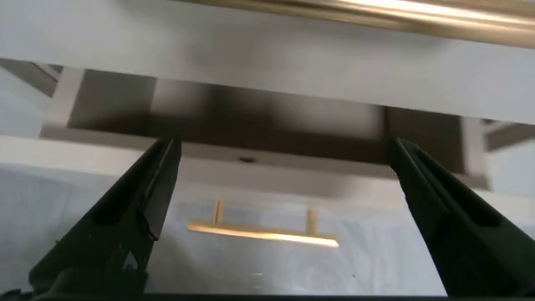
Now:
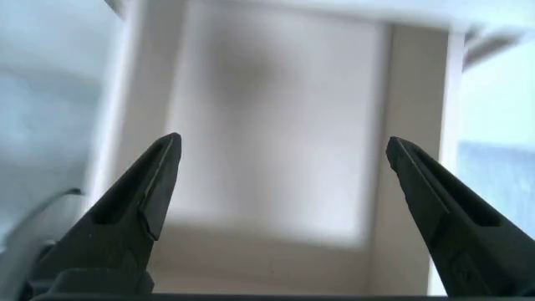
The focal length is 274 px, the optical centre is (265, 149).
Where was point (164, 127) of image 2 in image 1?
hidden
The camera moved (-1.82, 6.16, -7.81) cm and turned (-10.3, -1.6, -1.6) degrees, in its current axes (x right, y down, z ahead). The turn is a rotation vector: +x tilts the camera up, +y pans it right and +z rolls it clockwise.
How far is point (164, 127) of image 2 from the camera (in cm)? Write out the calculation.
Same point in image 1: hidden, so can't triangulate
Estimated depth ≈ 36.9 cm
